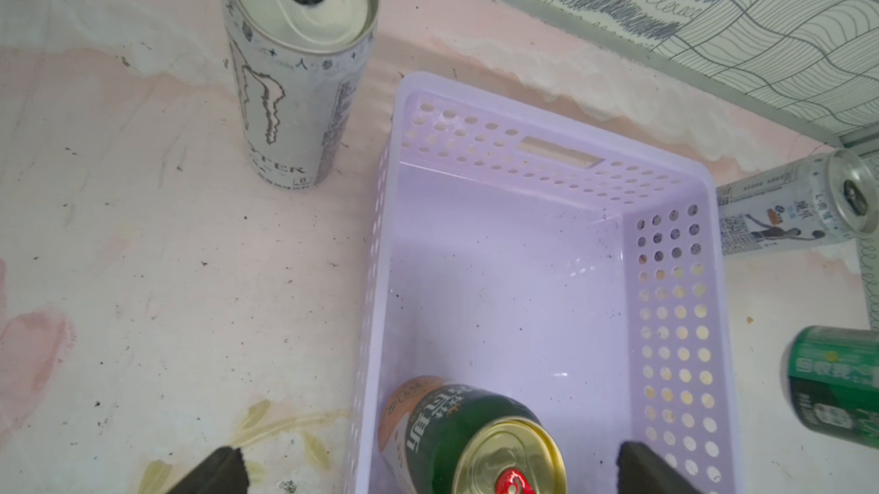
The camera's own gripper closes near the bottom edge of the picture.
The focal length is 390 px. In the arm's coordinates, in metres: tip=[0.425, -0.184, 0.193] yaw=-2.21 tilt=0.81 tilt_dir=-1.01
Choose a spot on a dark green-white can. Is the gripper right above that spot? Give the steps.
Dark green-white can: at (483, 468)
Where the gripper would land: (357, 418)
Error right in the image ≈ 0.046 m
Error up in the image ≈ -0.015 m
Image right, in the arm's axes = (cos(yaw), sin(yaw)) = (cos(-2.21), sin(-2.21)) = (-0.597, -0.803)
Image up, in the arm's axes = (-sin(yaw), cos(yaw)) = (0.803, -0.597)
Move = error right × image right + error up × image up = 0.046 × (-0.597, -0.803) + (-0.015) × (0.803, -0.597) = (-0.040, -0.028) m
Target = tip + move = (0.425, -0.184) + (-0.040, -0.028) = (0.385, -0.212) m
Length of the move = √((-0.040)² + (-0.028)²) = 0.049 m
Lined up (within 0.02 m)? 0.049 ≥ 0.02, so no
